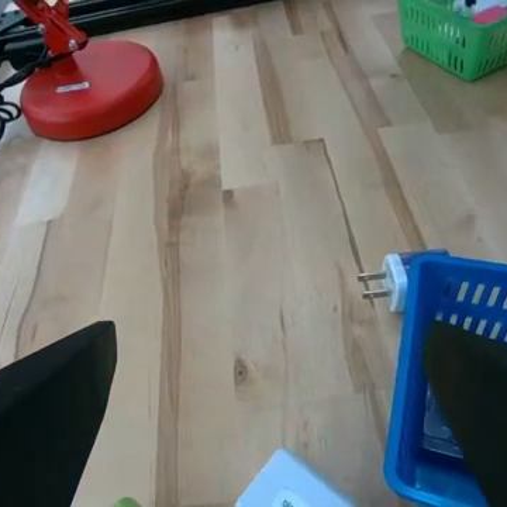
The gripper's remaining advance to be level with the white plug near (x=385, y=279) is 0.154 metres.
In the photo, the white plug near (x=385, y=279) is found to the right of the gripper.
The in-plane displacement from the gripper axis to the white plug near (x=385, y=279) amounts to 0.081 metres right and 0.049 metres down.
